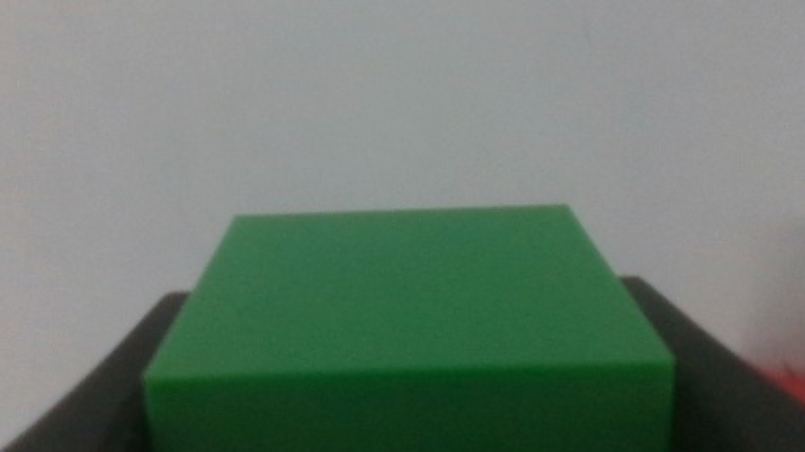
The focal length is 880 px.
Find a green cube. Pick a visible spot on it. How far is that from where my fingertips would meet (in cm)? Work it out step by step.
Where the fingertips would meet: pixel (415, 359), depth ≈ 11.9 cm
Green cube: pixel (418, 345), depth ≈ 9.3 cm
Forward = object depth − fingertip depth = 9.3 − 11.9 = -2.6 cm
Right of the fingertips ≈ -0.1 cm
Down from the fingertips ≈ -0.8 cm
Distance = √(forward² + right² + down²) = √((-2.6)² + (-0.1)² + (-0.8)²) = 2.7 cm
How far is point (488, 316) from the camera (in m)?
0.10
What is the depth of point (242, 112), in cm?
26.4
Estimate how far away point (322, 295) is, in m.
0.11
